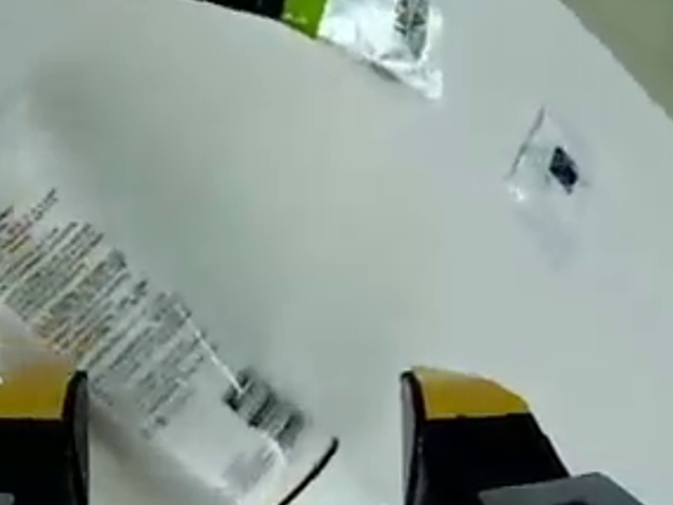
(1) Could you figure out which of the spot at pixel (624,147) and the spot at pixel (1,359) is farther away?
Solution: the spot at pixel (624,147)
(2) Estimate how far from the lens the spot at pixel (67,185) is.
Solution: about 5.9 inches
(3) Looking at this photo, what's the depth of the spot at pixel (90,369)?
Solution: about 5.9 inches
(4) Depth to the spot at pixel (473,362), please.
Solution: about 8.7 inches
